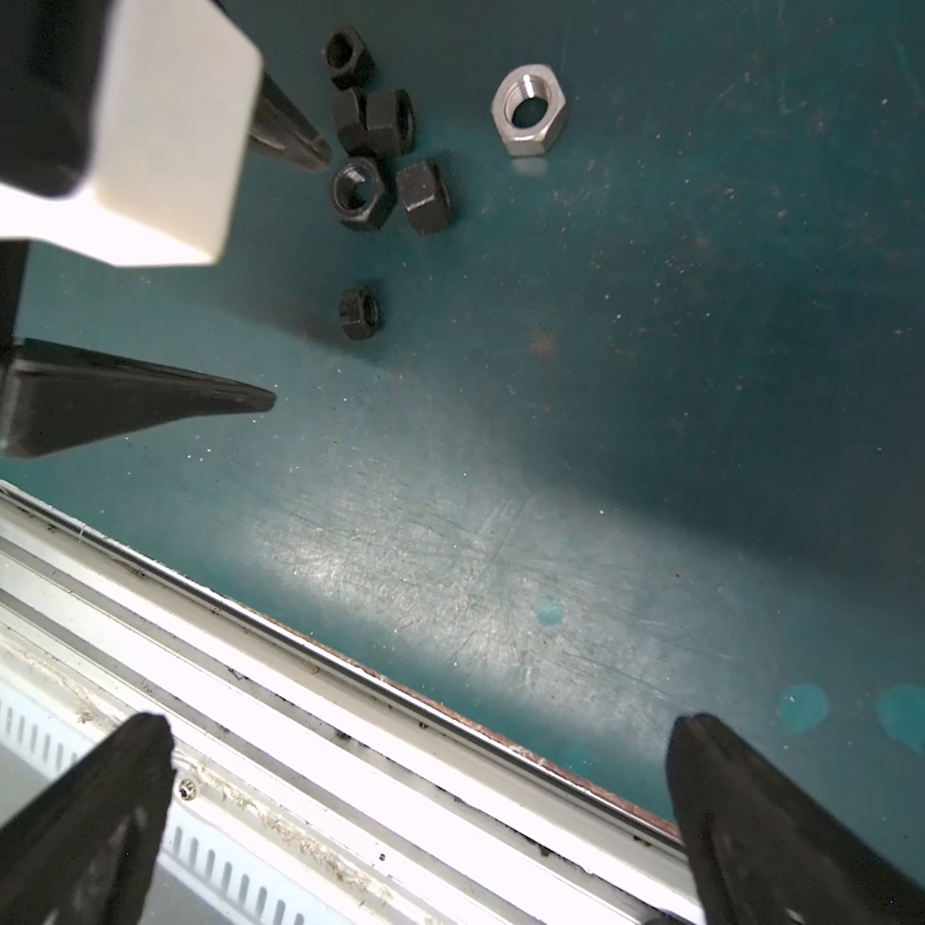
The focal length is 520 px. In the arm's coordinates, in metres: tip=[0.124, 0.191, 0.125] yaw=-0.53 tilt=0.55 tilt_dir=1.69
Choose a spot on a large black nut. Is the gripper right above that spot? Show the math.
Large black nut: pixel (361, 194)
Where the gripper would land: (514, 582)
Error right in the image ≈ -0.066 m
Error up in the image ≈ 0.148 m
Image right, in the arm's axes = (cos(yaw), sin(yaw)) = (cos(-0.53), sin(-0.53)) = (0.863, -0.506)
Image up, in the arm's axes = (-sin(yaw), cos(yaw)) = (0.506, 0.863)
Move = error right × image right + error up × image up = -0.066 × (0.863, -0.506) + 0.148 × (0.506, 0.863) = (0.018, 0.161) m
Goal = tip + move = (0.124, 0.191) + (0.018, 0.161) = (0.142, 0.352) m
Distance to move = √(0.018² + 0.161²) = 0.162 m
Lined up (within 0.02 m)? 0.162 ≥ 0.02, so no
